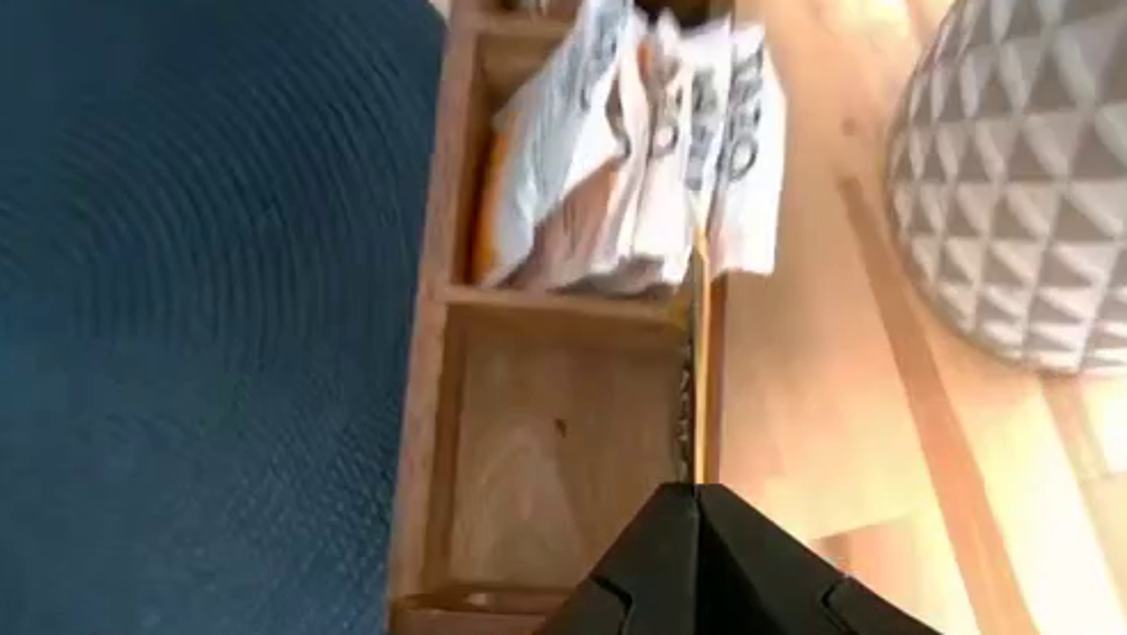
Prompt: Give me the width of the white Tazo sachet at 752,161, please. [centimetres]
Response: Roughly 1.3 centimetres

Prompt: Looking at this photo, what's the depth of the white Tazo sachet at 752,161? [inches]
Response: Roughly 6.6 inches

